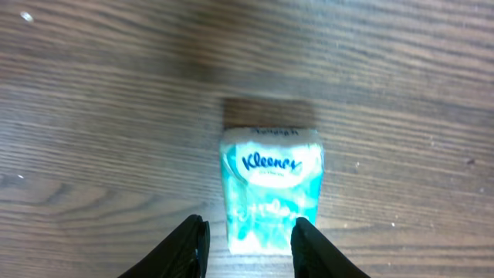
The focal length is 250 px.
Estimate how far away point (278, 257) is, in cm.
19.2
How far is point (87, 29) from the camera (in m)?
0.124
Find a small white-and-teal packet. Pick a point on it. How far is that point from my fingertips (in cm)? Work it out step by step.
Where the fingertips would meet: pixel (245, 228), depth: about 9.5 cm
Small white-and-teal packet: pixel (272, 157), depth: about 12.3 cm
Forward = object depth - fingertip depth = 12.3 - 9.5 = 2.8 cm
Right of the fingertips: about 1.3 cm
Down from the fingertips: about -2.5 cm
Distance = sqrt(forward^2 + right^2 + down^2) = sqrt(2.8^2 + 1.3^2 + (-2.5)^2) = 4.0 cm
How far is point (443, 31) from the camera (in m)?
0.119
